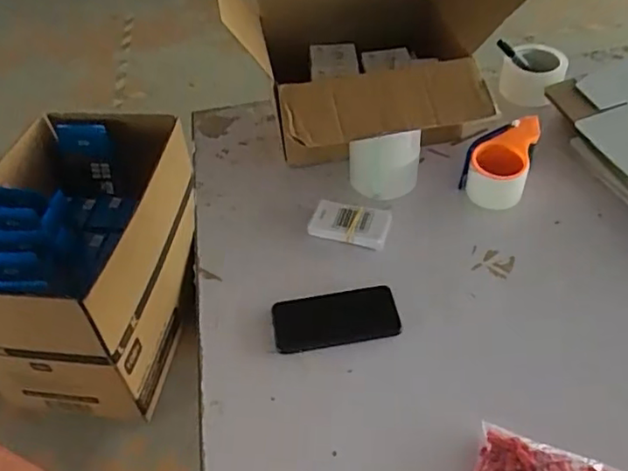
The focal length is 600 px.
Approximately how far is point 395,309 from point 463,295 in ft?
0.313

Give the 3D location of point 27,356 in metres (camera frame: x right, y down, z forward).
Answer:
(-0.654, 0.278, 1.362)

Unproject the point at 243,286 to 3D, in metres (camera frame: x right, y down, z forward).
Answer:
(-0.098, 0.070, 0.831)

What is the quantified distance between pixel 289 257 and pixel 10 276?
30.07 inches

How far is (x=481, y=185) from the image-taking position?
91.5 centimetres

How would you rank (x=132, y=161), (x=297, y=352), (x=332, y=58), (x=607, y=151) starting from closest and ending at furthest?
(x=297, y=352), (x=607, y=151), (x=332, y=58), (x=132, y=161)

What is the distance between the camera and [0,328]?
1.276m

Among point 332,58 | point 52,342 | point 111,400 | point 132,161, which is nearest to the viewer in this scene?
point 332,58

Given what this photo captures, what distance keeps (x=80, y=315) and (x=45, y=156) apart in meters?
0.677

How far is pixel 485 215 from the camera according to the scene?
3.010 ft

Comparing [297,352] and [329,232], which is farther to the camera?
[329,232]

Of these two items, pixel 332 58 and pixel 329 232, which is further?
pixel 332 58

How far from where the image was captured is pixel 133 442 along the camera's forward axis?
59.08 inches

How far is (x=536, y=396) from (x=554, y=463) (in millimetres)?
108

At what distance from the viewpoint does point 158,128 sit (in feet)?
5.379

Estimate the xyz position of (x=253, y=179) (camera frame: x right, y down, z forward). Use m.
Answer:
(-0.102, -0.094, 1.002)

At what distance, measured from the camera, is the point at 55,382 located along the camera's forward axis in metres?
1.427

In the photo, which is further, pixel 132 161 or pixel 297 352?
pixel 132 161

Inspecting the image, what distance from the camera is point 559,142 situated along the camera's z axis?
996 millimetres

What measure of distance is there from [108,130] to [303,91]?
38.46 inches

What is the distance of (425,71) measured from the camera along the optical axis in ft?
2.871

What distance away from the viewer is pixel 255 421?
2.285 ft

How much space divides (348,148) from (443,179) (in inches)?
7.35
